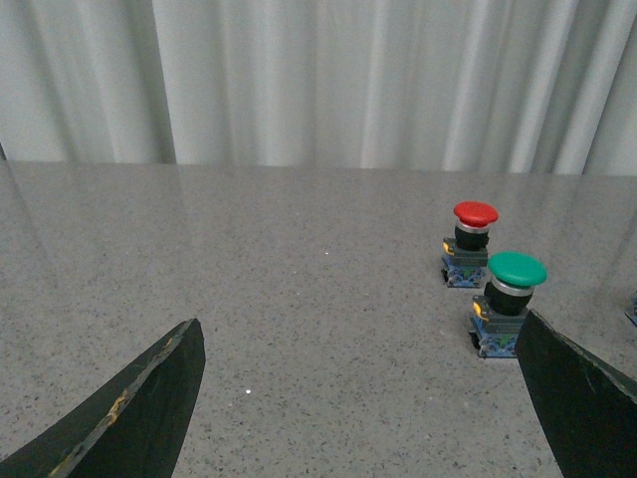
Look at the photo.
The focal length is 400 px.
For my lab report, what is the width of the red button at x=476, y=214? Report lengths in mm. roughly 37 millimetres
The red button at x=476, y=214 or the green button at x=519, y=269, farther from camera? the red button
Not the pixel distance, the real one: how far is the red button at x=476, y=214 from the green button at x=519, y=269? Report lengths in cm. roughly 8.6 centimetres
